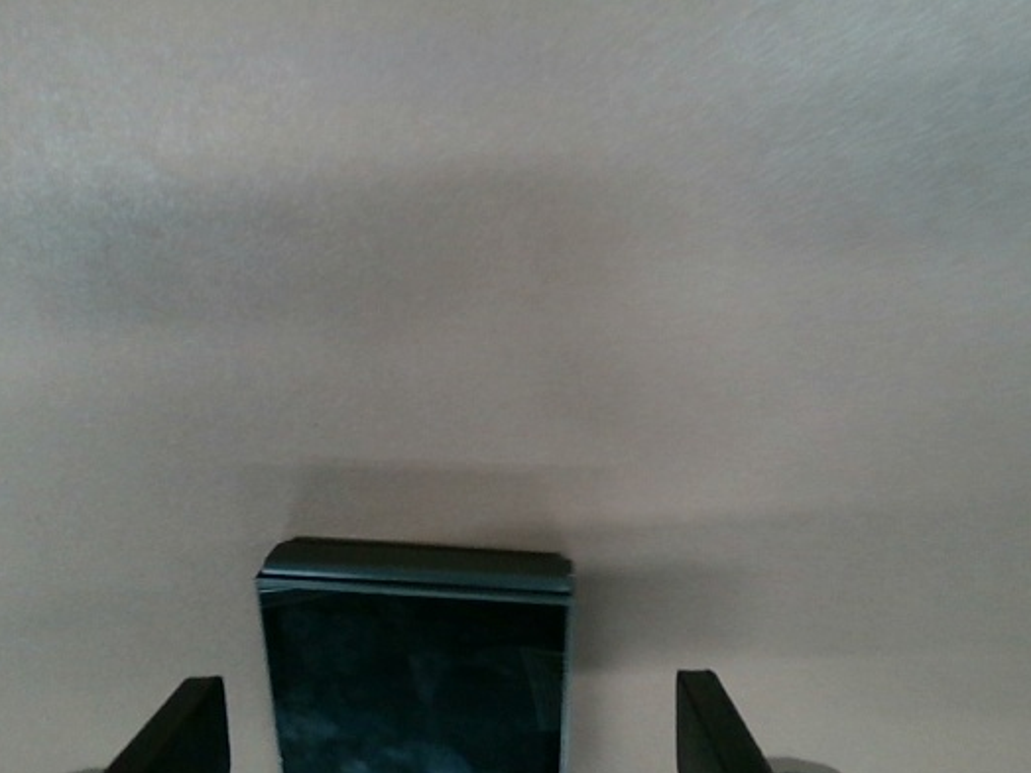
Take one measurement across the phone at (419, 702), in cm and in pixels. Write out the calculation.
Physical size: about 6.7 cm
Opposite edges: (273, 693), (565, 711)
Apparent size = sqrt((565 - 273)^2 + (711 - 693)^2) = 293 px
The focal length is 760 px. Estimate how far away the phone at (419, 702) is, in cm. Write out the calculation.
Depth = focal length * physical size / apparent size = 760 * 6.7 / 293 = 17.4 cm
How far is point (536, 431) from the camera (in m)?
0.166
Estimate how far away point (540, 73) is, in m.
0.143
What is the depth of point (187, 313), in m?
0.165
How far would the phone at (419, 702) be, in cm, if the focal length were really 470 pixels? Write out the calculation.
Depth = focal length * physical size / apparent size = 470 * 6.7 / 293 = 10.7 cm
